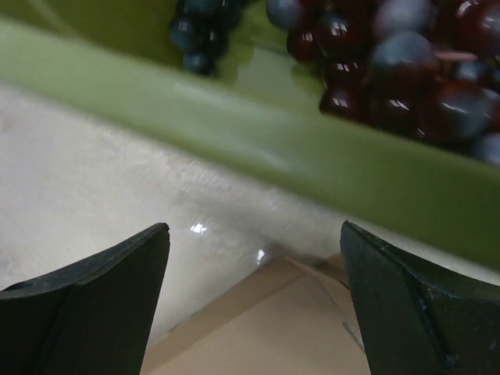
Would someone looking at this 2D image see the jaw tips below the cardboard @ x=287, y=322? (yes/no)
No.
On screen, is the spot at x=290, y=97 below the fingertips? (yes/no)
No.
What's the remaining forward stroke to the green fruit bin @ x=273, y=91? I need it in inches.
Depth-wise, along the approach, the green fruit bin @ x=273, y=91 lies in front of the fingers by 3.8 in.
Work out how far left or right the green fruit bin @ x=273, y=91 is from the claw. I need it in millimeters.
Lining my fingers up with the green fruit bin @ x=273, y=91 takes a sideways move of 13 mm to the right.
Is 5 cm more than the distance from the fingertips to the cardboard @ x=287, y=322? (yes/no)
No
